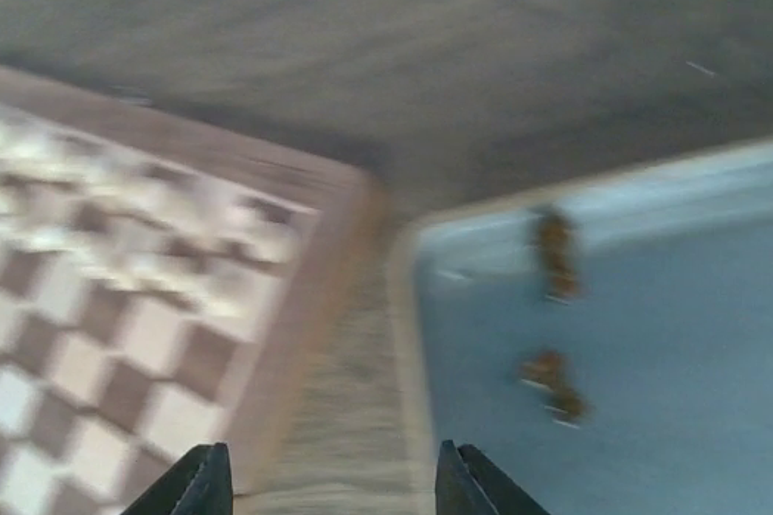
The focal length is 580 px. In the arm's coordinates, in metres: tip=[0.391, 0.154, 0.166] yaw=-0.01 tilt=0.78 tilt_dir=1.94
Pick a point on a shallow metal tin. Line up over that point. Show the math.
Shallow metal tin: pixel (674, 480)
Spot straight below the gripper: (457, 454)
Offset right in the picture ≈ 0.075 m
Offset up in the picture ≈ -0.008 m
Picture right, in the arm's axes = (cos(yaw), sin(yaw)) = (cos(-0.01), sin(-0.01)) = (1.000, -0.010)
Picture up, in the arm's axes = (-sin(yaw), cos(yaw)) = (0.010, 1.000)
Move = offset right × picture right + offset up × picture up = 0.075 × (1.000, -0.010) + (-0.008) × (0.010, 1.000) = (0.075, -0.009) m
Target = tip + move = (0.391, 0.154) + (0.075, -0.009) = (0.466, 0.145) m
Length of the move = √(0.075² + (-0.009)²) = 0.076 m
Lined up before the move (within 0.02 m)? 0.076 ≥ 0.02, so no
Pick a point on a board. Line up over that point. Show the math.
Board: pixel (33, 362)
Spot straight below the gripper: (457, 454)
Offset right in the picture ≈ -0.196 m
Offset up in the picture ≈ 0.039 m
Picture right, in the arm's axes = (cos(yaw), sin(yaw)) = (cos(-0.01), sin(-0.01)) = (1.000, -0.010)
Picture up, in the arm's axes = (-sin(yaw), cos(yaw)) = (0.010, 1.000)
Move = offset right × picture right + offset up × picture up = -0.196 × (1.000, -0.010) + 0.039 × (0.010, 1.000) = (-0.196, 0.041) m
Target = tip + move = (0.391, 0.154) + (-0.196, 0.041) = (0.195, 0.195) m
Length of the move = √((-0.196)² + 0.041²) = 0.200 m
Lined up before the move (within 0.02 m)? 0.200 ≥ 0.02, so no
